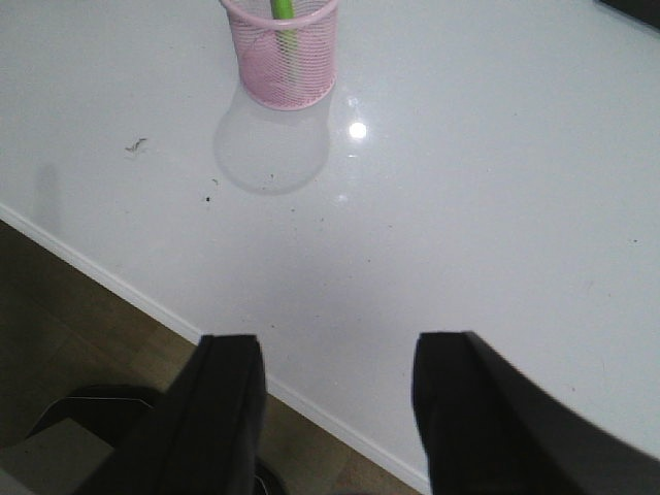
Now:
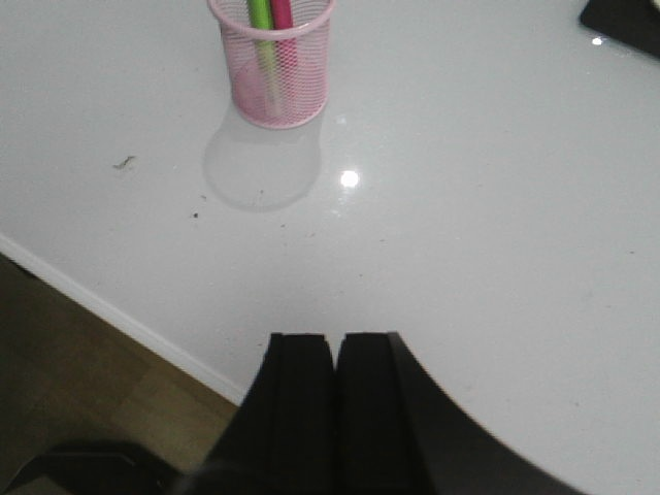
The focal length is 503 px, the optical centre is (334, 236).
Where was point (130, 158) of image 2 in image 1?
[142, 140]
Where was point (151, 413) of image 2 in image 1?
[166, 360]
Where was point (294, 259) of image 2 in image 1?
[303, 244]
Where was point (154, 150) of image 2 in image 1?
[165, 131]
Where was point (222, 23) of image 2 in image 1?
[228, 10]
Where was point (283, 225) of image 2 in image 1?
[292, 210]
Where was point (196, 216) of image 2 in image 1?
[208, 199]
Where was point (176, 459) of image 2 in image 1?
hidden
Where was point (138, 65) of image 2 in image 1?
[146, 40]
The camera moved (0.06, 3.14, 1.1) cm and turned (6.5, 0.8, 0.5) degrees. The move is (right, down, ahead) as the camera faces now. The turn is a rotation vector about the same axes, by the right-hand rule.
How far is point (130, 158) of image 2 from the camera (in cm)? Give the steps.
In image 1: (142, 140)
Lens distortion: small
Without the rotation = (142, 140) rotated by (-6.5, -0.8, -0.5) degrees = (136, 199)
Shift in y = 199 − 158 = 41 px
Pixels from centre = 199 − 236 = -37 px
Depth = (focal length × move down − pixels from centre × move ahead) ÷ shift = (503 × 3.14 − (-37) × 1.1) ÷ 41 = (1579.42 − (-40.7)) ÷ 41 = 1620.12 ÷ 41 = 39.5 cm
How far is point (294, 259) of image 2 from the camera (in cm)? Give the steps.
In image 1: (303, 244)
Lens distortion: small
Without the rotation = (303, 244) rotated by (-6.5, -0.8, -0.5) degrees = (296, 302)
Shift in y = 302 − 259 = 43 px
Pixels from centre = 302 − 236 = 66 px
Depth = (focal length × move down − pixels from centre × move ahead) ÷ shift = (503 × 3.14 − 66 × 1.1) ÷ 43 = (1579.42 − 72.6) ÷ 43 = 1506.82 ÷ 43 = 35.0 cm
